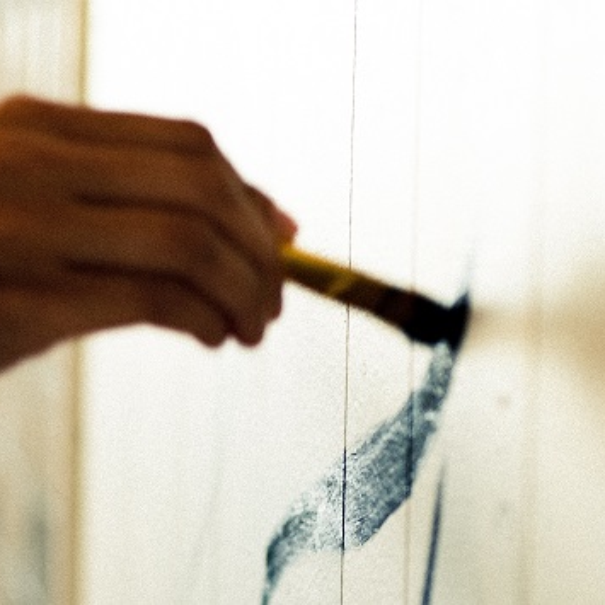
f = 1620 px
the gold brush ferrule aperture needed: 1.2 centimetres
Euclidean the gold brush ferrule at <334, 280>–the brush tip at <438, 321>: 4.9 centimetres
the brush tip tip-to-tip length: 2.3 centimetres
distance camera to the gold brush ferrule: 57.5 centimetres
